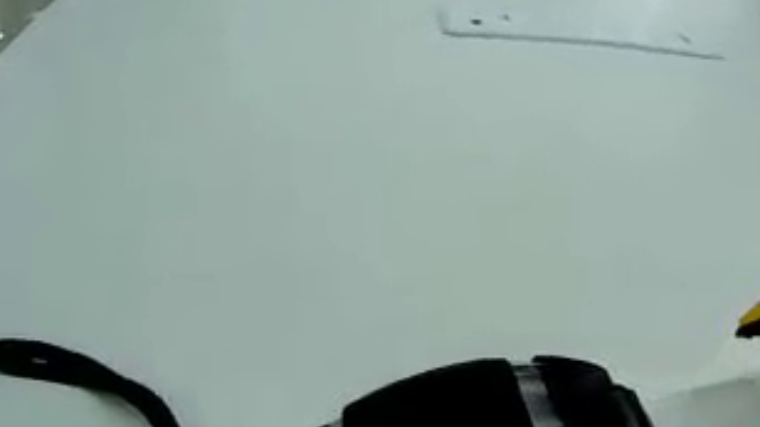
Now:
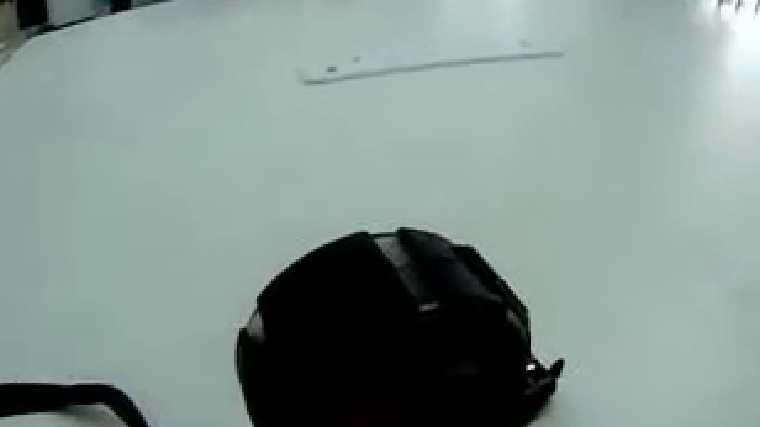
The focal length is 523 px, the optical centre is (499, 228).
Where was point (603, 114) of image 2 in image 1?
[758, 147]
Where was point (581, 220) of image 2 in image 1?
[720, 284]
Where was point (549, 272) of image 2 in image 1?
[675, 346]
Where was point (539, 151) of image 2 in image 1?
[688, 181]
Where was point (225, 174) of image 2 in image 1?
[334, 130]
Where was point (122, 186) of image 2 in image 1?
[214, 119]
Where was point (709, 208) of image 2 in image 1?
out of view
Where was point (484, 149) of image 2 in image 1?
[630, 164]
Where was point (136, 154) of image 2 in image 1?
[238, 82]
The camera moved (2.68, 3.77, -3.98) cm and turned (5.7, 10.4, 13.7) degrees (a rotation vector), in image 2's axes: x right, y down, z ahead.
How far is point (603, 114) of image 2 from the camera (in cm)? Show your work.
Same point in image 1: (758, 147)
Lens distortion: too large to triangulate
Estimated depth ≈ 45.7 cm
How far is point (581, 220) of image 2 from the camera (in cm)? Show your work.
Same point in image 1: (720, 284)
Lens distortion: too large to triangulate
Estimated depth ≈ 31.2 cm
